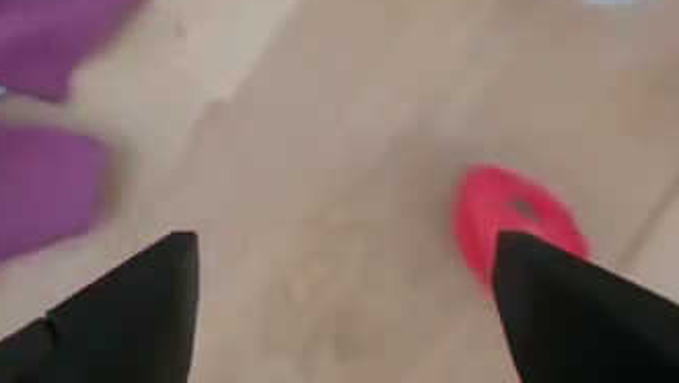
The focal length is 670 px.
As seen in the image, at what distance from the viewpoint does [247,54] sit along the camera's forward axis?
1.002 ft

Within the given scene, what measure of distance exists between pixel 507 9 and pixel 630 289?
242mm

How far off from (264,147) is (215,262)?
0.059m

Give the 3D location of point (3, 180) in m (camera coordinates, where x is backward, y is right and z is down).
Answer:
(-0.282, -0.148, -0.005)

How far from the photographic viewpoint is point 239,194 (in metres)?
0.310

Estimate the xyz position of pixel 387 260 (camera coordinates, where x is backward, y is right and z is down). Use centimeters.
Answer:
(-31.2, 2.2, 3.1)

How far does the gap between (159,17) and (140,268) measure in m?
0.241

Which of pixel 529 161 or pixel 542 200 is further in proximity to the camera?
pixel 529 161

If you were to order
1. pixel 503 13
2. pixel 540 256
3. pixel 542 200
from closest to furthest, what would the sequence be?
1. pixel 540 256
2. pixel 542 200
3. pixel 503 13

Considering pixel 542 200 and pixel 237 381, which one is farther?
pixel 237 381

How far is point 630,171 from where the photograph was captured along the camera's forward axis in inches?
12.24

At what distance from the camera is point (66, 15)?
28.7cm

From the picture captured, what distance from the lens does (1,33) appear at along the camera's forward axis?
0.283 metres

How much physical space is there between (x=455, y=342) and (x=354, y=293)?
51mm

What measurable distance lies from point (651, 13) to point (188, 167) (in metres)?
0.223

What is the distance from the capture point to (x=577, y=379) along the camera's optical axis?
86 mm

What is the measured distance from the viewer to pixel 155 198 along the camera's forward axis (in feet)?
1.015

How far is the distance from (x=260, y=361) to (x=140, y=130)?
12.2 centimetres

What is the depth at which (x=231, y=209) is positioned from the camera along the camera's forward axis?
31.0cm

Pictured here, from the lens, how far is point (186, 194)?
1.015 feet

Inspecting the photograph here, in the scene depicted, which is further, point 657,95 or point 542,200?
point 657,95

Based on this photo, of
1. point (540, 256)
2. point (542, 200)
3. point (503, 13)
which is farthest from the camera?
point (503, 13)

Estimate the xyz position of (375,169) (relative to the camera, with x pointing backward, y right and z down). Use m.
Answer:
(-0.310, 0.016, -0.010)
